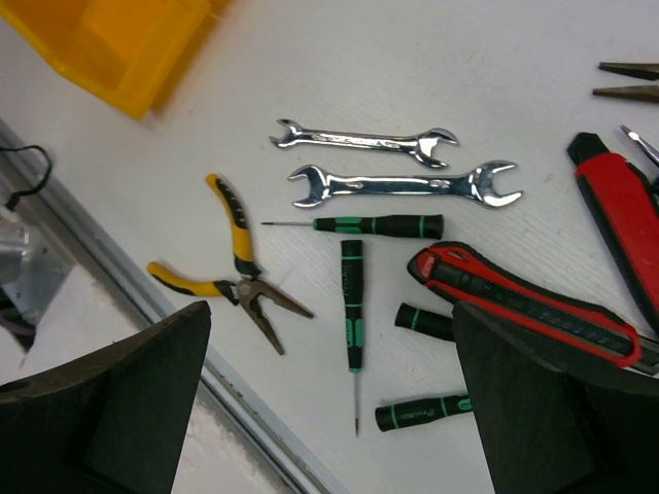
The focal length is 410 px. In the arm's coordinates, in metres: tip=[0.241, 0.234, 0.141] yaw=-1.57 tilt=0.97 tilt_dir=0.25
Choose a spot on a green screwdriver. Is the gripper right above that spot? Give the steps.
Green screwdriver: pixel (396, 225)
Spot straight below the gripper: (403, 298)
Offset right in the image ~ -0.001 m
Offset up in the image ~ 0.051 m
Image right, in the arm's axes = (cos(yaw), sin(yaw)) = (cos(-1.57), sin(-1.57)) = (0.001, -1.000)
Image up, in the arm's axes = (-sin(yaw), cos(yaw)) = (1.000, 0.001)
Move = offset right * image right + offset up * image up = -0.001 * (0.001, -1.000) + 0.051 * (1.000, 0.001) = (0.051, 0.001) m
New position = tip + move = (0.241, 0.234) + (0.051, 0.001) = (0.292, 0.235) m
Length of the move = sqrt(0.051**2 + 0.001**2) = 0.051 m
Lined up (within 0.02 m)? 0.051 >= 0.02, so no
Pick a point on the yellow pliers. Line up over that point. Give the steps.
Yellow pliers: pixel (243, 293)
Spot straight below the gripper: (403, 298)
Offset right in the image ~ -0.128 m
Offset up in the image ~ 0.004 m
Image right, in the arm's axes = (cos(yaw), sin(yaw)) = (cos(-1.57), sin(-1.57)) = (0.001, -1.000)
Image up, in the arm's axes = (-sin(yaw), cos(yaw)) = (1.000, 0.001)
Move = offset right * image right + offset up * image up = -0.128 * (0.001, -1.000) + 0.004 * (1.000, 0.001) = (0.004, 0.128) m
New position = tip + move = (0.241, 0.234) + (0.004, 0.128) = (0.245, 0.362) m
Length of the move = sqrt(0.004**2 + 0.128**2) = 0.128 m
Already lined up (within 0.02 m)? 0.128 >= 0.02, so no
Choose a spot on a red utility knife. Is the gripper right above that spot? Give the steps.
Red utility knife: pixel (449, 268)
Spot straight below the gripper: (403, 298)
Offset right in the image ~ 0.034 m
Offset up in the image ~ 0.021 m
Image right, in the arm's axes = (cos(yaw), sin(yaw)) = (cos(-1.57), sin(-1.57)) = (0.001, -1.000)
Image up, in the arm's axes = (-sin(yaw), cos(yaw)) = (1.000, 0.001)
Move = offset right * image right + offset up * image up = 0.034 * (0.001, -1.000) + 0.021 * (1.000, 0.001) = (0.021, -0.034) m
New position = tip + move = (0.241, 0.234) + (0.021, -0.034) = (0.262, 0.200) m
Length of the move = sqrt(0.021**2 + (-0.034)**2) = 0.040 m
Lined up (within 0.02 m)? 0.040 >= 0.02, so no
